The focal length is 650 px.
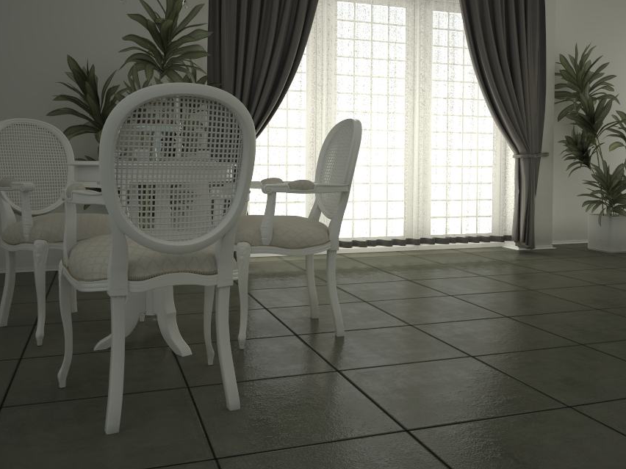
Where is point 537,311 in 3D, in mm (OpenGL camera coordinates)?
(1273, -436, -3677)

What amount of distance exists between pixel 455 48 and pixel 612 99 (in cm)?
157

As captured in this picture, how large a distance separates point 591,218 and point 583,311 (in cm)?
306

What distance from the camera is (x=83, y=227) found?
3.12 m

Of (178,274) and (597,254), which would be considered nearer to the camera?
(178,274)

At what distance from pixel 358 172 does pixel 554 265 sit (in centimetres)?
185

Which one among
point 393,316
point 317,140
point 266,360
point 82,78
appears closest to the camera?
point 266,360

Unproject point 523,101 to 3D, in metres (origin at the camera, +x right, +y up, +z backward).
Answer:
(1.98, 1.25, -5.96)

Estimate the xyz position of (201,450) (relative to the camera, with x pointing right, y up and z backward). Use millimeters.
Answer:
(-316, -613, -1919)

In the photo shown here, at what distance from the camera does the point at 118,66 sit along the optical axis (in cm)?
510

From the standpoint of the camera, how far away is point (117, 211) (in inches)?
76.7

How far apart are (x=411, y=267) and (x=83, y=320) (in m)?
2.69

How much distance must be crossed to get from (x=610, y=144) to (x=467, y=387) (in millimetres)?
5568

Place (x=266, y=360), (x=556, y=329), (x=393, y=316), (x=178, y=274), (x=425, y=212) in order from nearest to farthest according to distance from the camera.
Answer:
(x=178, y=274)
(x=266, y=360)
(x=556, y=329)
(x=393, y=316)
(x=425, y=212)

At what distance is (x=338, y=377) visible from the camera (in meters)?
2.55

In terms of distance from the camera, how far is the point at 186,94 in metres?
1.91

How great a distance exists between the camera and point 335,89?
18.3 ft

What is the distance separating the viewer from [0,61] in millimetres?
4849

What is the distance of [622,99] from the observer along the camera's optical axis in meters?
7.02

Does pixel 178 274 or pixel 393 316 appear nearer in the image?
pixel 178 274

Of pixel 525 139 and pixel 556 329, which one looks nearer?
pixel 556 329

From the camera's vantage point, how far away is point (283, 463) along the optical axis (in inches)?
72.1

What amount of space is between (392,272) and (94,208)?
239 cm
